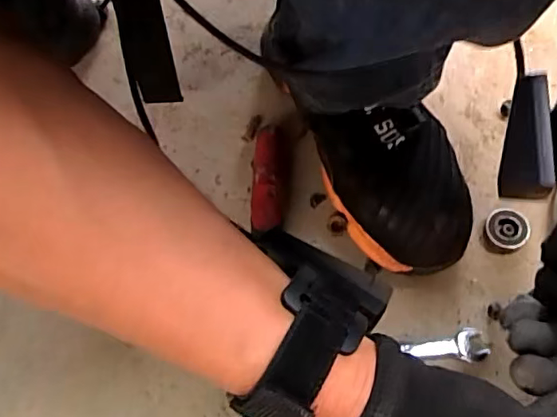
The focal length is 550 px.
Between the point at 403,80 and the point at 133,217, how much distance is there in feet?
0.781

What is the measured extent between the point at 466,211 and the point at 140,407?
0.899 ft

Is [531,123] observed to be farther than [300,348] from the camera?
Yes

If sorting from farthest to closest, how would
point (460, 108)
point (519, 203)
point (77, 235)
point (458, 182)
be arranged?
point (460, 108), point (519, 203), point (458, 182), point (77, 235)

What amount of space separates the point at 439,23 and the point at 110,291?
0.165 metres

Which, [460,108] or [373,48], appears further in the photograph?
[460,108]

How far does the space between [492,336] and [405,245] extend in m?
0.101

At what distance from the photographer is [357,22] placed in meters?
0.269

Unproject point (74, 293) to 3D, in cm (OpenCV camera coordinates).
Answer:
(-6.8, 2.8, 18.7)

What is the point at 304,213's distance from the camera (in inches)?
18.10

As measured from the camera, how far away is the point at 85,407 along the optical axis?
39.7cm

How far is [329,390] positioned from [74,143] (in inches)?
4.81

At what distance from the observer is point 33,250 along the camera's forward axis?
0.180m

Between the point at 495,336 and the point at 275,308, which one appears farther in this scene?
the point at 495,336

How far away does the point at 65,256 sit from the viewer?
0.180 m

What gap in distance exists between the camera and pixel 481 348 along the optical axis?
39.5cm

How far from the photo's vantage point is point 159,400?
1.303 ft

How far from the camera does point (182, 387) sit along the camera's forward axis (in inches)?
15.77

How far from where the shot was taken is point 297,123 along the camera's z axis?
48.1 cm

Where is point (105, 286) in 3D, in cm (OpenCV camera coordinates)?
(-5.7, 2.6, 18.5)

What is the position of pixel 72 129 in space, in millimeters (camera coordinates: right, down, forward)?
(-69, -26, 191)

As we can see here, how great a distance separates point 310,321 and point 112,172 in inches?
3.44

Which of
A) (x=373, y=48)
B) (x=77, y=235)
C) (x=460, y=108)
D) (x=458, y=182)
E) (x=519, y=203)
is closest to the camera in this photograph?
(x=77, y=235)
